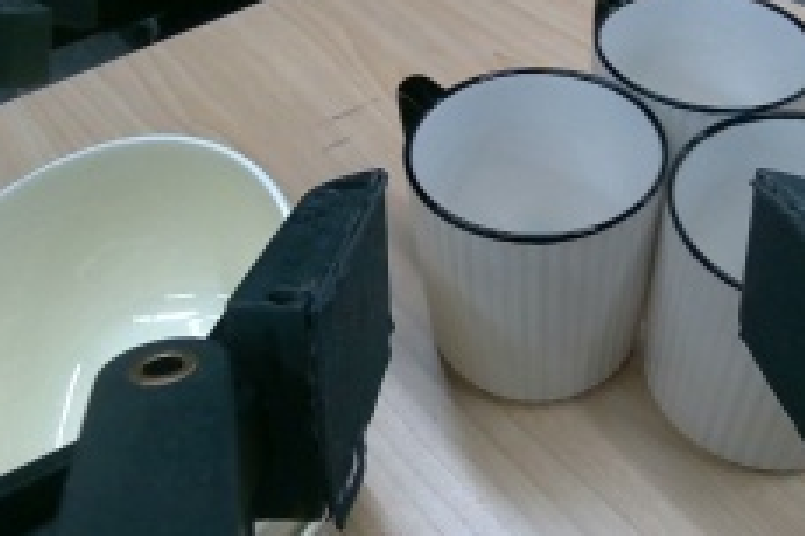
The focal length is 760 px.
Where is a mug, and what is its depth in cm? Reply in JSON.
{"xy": [537, 148], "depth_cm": 29.3}
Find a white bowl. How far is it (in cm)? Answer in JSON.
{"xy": [92, 264], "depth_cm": 23.6}
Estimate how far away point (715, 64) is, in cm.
33.0
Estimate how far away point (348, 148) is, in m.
0.404
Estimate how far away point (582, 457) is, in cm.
27.3
